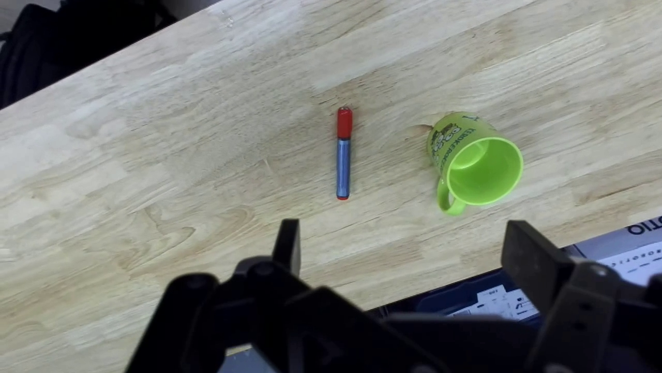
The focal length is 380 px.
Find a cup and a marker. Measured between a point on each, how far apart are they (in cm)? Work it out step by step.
Cup: at (477, 157), depth ≈ 50.5 cm
Marker: at (343, 112), depth ≈ 47.3 cm
Difference in the image plane ≈ 18.6 cm
Depth difference = 50.5 − 47.3 = 3.2 cm
Total distance = √(difference in the image plane² + depth difference²) = √(18.6² + 3.2²) = 18.9 cm
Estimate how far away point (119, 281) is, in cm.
61.2
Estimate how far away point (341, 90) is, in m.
0.474
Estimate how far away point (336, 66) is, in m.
0.459
